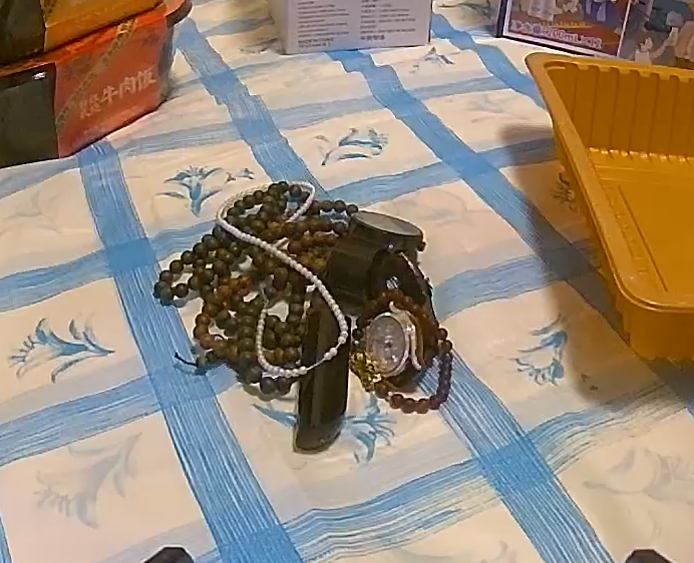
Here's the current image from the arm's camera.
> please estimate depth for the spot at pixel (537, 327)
0.393 m
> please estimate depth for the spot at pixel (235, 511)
0.302 m
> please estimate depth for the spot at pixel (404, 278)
0.400 m
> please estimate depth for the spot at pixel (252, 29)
0.704 m
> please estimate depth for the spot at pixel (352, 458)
0.326 m
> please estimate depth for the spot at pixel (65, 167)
0.500 m
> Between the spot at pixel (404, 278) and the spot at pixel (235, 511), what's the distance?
0.159 m
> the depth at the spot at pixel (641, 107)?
0.516 m
